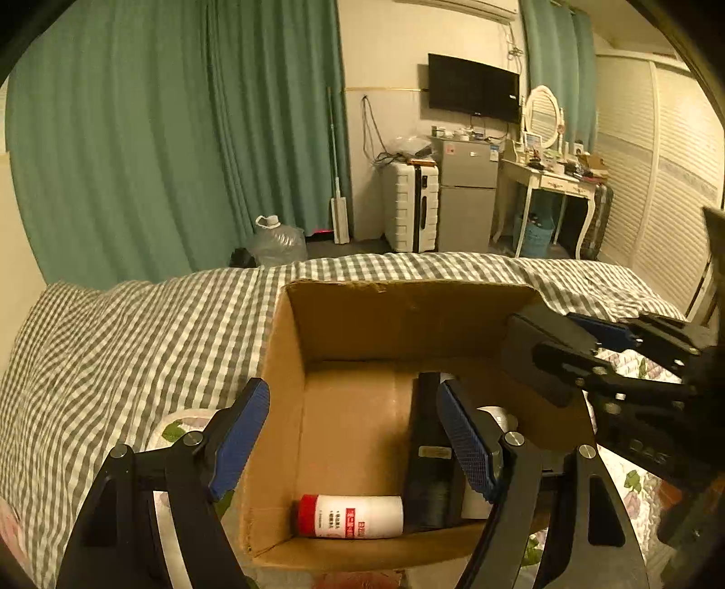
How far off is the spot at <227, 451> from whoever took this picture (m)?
0.073 metres
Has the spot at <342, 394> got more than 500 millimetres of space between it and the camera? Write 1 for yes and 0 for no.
0
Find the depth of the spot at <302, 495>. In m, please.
0.196 metres
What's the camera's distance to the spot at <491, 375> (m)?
0.267 metres
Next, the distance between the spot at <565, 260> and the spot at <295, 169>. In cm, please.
185.0 centimetres
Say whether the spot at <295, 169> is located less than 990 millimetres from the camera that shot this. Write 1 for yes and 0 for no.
0
